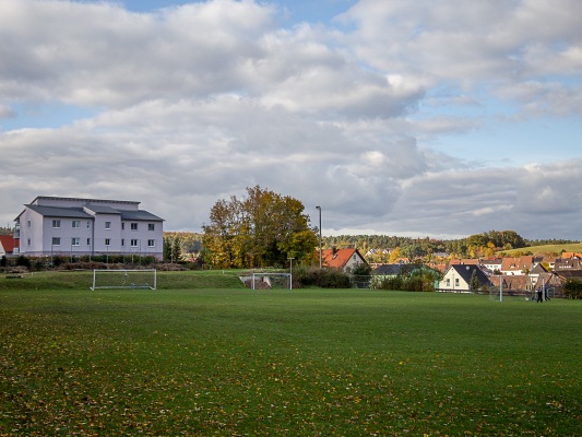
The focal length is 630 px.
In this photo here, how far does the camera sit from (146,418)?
9468mm

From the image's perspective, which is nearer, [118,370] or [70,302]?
[118,370]

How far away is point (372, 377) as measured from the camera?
1323cm

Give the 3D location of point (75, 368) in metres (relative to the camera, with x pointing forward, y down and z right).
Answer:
(13.70, 3.30, -4.73)

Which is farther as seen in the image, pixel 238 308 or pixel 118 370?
pixel 238 308

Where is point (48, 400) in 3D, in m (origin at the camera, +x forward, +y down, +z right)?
(10.52, 3.07, -4.10)

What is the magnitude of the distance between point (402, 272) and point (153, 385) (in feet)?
196

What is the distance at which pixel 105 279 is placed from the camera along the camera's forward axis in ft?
202

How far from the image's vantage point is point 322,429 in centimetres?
903

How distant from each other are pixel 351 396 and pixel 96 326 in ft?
46.7

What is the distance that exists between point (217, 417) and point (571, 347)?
13.0 meters

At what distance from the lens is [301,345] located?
18.4 meters

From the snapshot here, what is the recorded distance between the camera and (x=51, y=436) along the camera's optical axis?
8.41m

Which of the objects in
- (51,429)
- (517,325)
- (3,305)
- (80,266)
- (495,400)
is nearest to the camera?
(51,429)

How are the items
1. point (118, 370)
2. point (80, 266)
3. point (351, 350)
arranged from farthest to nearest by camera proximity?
point (80, 266), point (351, 350), point (118, 370)

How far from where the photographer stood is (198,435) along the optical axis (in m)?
8.59

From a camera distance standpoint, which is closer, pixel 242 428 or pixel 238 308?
pixel 242 428

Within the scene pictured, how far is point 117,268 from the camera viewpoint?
243 ft

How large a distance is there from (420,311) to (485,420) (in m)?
24.1

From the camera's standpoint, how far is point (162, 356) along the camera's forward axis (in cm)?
1578

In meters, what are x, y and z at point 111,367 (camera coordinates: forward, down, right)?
(14.00, 3.35, -4.02)

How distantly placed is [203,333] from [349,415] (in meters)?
12.0

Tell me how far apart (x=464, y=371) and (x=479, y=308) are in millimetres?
25098
